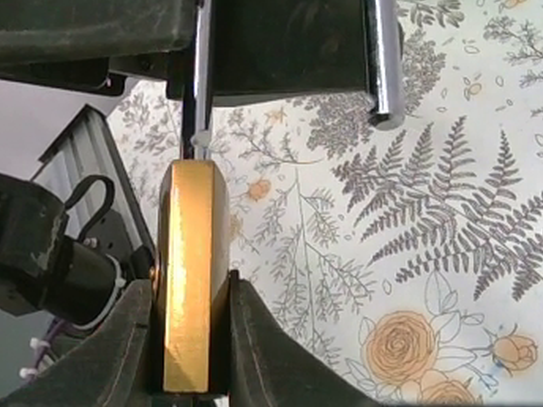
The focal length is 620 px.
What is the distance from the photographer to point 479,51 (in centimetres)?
39.1

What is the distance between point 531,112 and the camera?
13.62 inches

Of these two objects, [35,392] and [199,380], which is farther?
[199,380]

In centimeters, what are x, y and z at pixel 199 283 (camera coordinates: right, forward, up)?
(-1.3, 11.5, -1.5)

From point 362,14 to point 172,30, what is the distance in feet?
0.163

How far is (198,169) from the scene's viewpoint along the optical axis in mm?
122

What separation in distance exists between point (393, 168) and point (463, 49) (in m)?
0.087

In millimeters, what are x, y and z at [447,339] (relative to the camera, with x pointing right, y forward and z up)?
(85, 311, -66)

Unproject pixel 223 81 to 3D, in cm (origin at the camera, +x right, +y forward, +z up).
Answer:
(-1.2, 15.4, 3.0)

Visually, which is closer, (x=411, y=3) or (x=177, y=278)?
(x=177, y=278)

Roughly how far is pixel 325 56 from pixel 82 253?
37.8cm

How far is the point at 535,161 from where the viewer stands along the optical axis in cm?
33.0

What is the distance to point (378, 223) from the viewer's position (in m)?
0.374

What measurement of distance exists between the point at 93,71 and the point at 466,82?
27.6 cm

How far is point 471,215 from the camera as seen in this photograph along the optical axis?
1.107 feet

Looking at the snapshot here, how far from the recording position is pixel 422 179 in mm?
369

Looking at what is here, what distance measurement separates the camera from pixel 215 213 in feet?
0.396

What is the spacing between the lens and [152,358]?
0.108m

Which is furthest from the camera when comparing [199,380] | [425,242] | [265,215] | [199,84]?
[265,215]

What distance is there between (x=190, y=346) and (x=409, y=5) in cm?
39.6

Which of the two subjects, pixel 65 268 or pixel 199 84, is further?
pixel 65 268

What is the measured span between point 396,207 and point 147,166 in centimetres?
28.6

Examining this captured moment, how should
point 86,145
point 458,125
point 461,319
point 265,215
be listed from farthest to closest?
point 86,145
point 265,215
point 458,125
point 461,319
